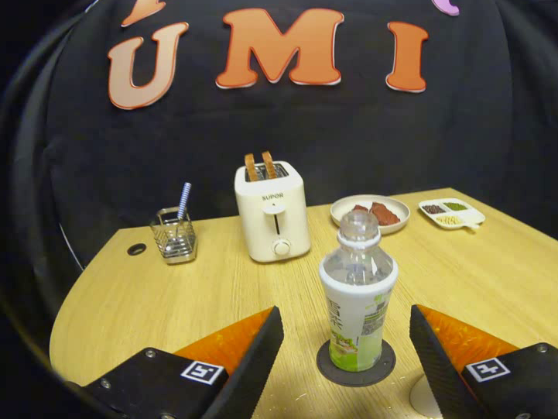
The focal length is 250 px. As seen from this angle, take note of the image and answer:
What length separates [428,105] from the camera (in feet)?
2.13

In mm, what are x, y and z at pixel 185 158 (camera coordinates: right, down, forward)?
(-260, -151, 642)

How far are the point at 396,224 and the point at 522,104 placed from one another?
0.89m

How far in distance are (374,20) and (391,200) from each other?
64.2cm

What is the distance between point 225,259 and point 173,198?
0.32m

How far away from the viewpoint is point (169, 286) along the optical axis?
405 millimetres

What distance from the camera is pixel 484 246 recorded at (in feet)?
1.29

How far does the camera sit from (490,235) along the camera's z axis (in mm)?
425

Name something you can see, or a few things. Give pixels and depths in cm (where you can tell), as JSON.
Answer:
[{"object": "small divided dish", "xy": [451, 214], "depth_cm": 51.8}, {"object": "dark round coaster", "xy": [357, 379], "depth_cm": 21.3}, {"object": "white toaster", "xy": [272, 214], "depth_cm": 41.4}, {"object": "bottle", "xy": [357, 297], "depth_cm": 15.1}, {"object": "wire holder", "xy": [173, 236]}, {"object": "table", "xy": [526, 281], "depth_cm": 26.8}]

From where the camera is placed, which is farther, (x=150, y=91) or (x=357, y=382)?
(x=150, y=91)

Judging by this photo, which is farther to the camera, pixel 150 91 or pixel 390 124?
pixel 390 124

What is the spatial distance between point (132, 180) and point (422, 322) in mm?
762

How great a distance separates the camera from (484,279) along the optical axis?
1.015 feet

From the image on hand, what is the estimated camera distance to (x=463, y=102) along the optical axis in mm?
649

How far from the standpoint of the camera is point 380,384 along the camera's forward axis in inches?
7.92

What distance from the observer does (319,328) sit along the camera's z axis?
301mm

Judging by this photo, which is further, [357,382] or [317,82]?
[317,82]

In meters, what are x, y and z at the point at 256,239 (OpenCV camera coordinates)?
(-0.040, 0.059, 0.436)
